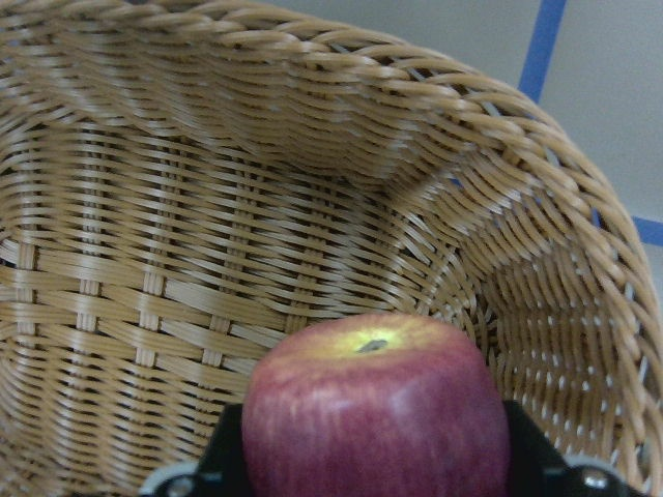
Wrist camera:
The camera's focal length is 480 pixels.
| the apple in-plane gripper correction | left by 0.4 cm; up by 2.5 cm |
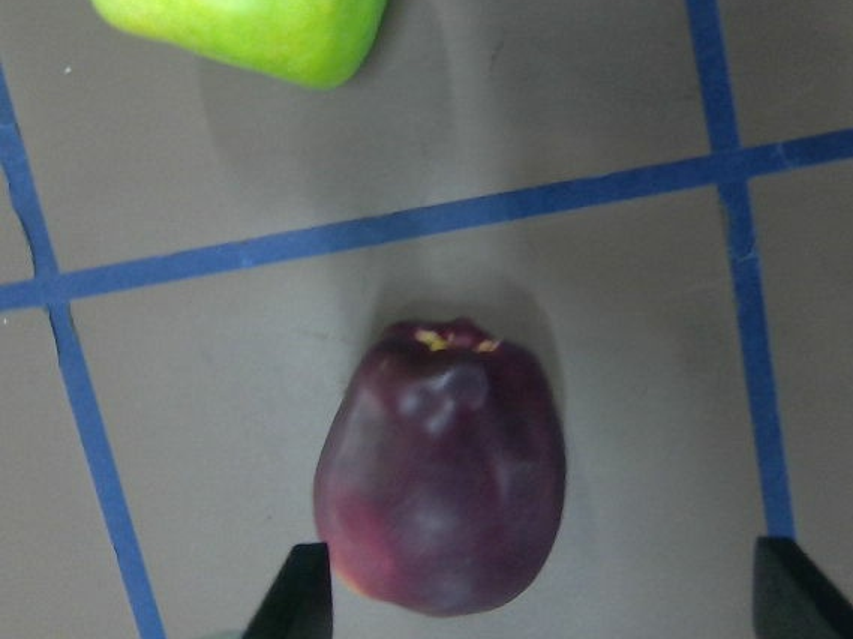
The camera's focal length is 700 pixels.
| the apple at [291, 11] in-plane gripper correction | left by 6.1 cm; up by 12.9 cm |
